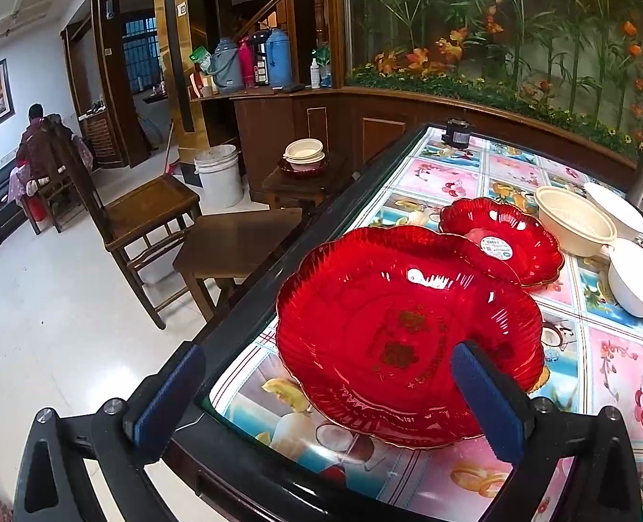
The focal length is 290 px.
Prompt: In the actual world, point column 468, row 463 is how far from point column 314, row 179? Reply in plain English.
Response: Best guess: 1.02 meters.

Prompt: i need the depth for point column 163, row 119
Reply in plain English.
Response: I'd estimate 3.27 meters.

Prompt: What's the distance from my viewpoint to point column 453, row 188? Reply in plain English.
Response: That's 0.43 meters.

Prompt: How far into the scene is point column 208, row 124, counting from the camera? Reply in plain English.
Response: Roughly 1.80 meters.

